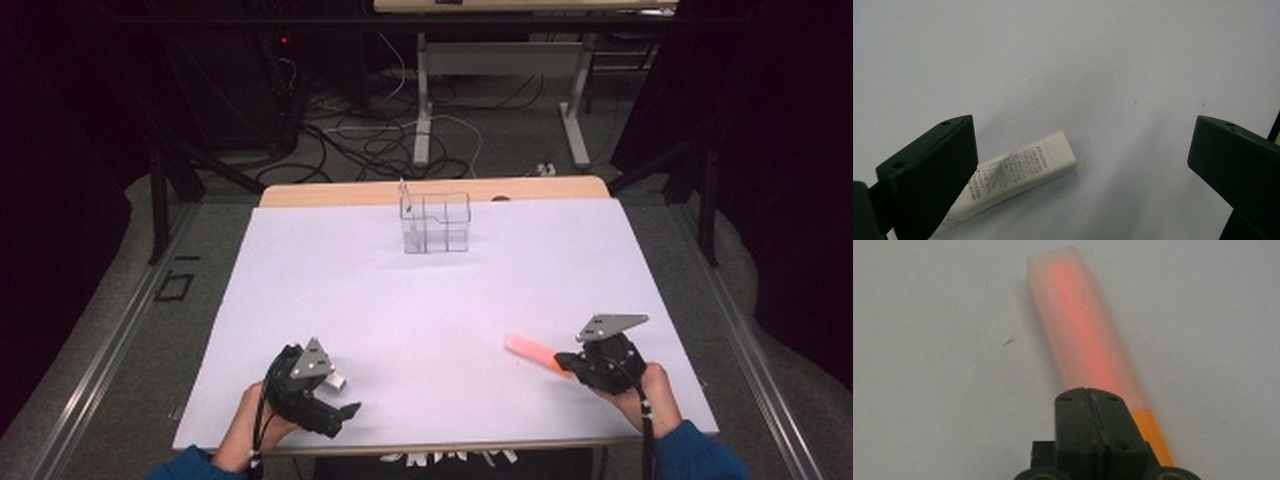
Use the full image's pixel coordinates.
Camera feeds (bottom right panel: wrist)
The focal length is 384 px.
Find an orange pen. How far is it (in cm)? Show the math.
Pixel: (1089, 337)
Edge pixels: (1061, 380), (1126, 350)
Span in pixels = √((1126 − 1061)² + (380 − 350)²) = 72 px
Physical span ≈ 2.9 cm
Distance = focal length × physical span ÷ span in pixels = 384 × 2.9 ÷ 72 = 15.5 cm
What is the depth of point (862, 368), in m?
0.161
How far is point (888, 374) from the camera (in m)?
0.159
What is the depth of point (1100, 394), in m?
0.099
